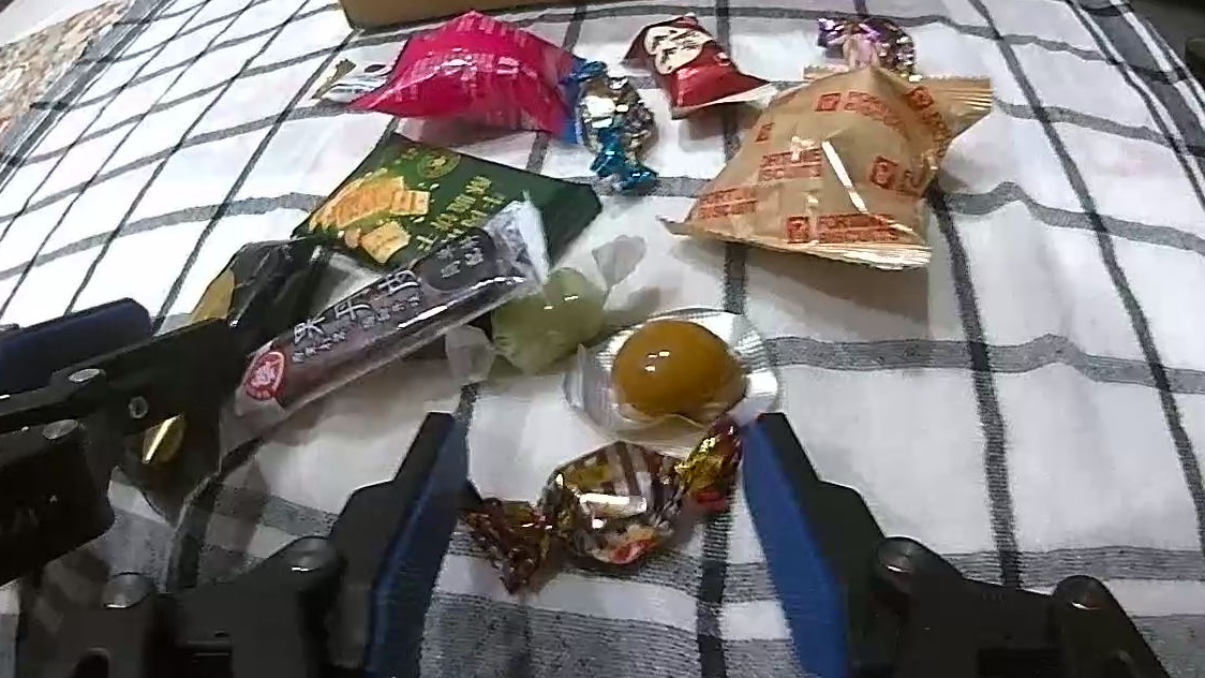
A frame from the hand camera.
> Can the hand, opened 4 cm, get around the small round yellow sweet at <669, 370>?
yep
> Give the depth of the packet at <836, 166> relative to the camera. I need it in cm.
approx. 14.4 cm
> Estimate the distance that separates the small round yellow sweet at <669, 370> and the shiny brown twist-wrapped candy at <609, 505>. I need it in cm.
approx. 3.2 cm
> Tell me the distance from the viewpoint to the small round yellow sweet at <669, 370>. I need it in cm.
approx. 13.7 cm
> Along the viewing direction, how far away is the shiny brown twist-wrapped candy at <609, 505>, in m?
approx. 0.120 m
